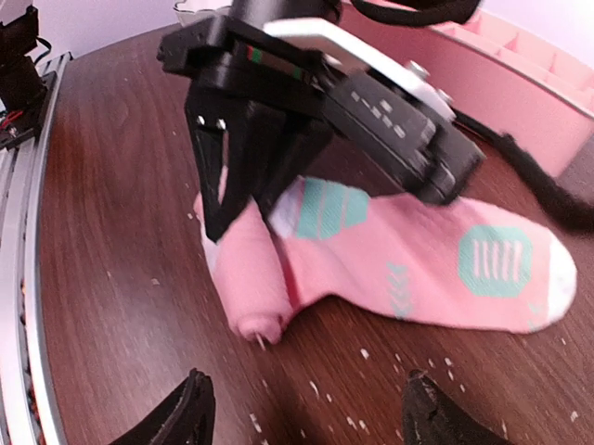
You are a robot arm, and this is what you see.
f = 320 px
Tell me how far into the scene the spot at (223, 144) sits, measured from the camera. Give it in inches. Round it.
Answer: 6 inches
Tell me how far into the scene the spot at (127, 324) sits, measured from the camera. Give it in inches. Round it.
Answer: 6 inches
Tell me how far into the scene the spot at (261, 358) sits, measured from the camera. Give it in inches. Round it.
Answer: 6 inches
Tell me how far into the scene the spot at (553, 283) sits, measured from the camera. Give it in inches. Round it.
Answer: 6 inches
